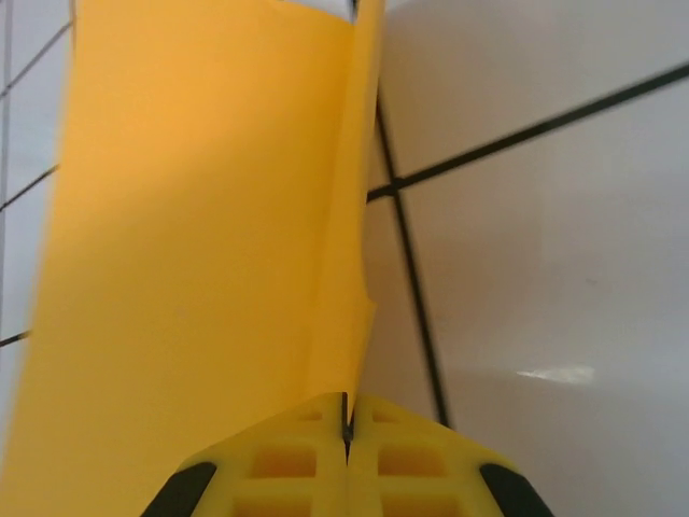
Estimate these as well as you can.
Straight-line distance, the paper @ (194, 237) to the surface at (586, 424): 5.0 in.
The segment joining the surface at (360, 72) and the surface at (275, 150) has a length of 1.5 in.
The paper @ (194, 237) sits 5.8 in from the camera.
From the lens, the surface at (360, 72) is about 5.6 in away.
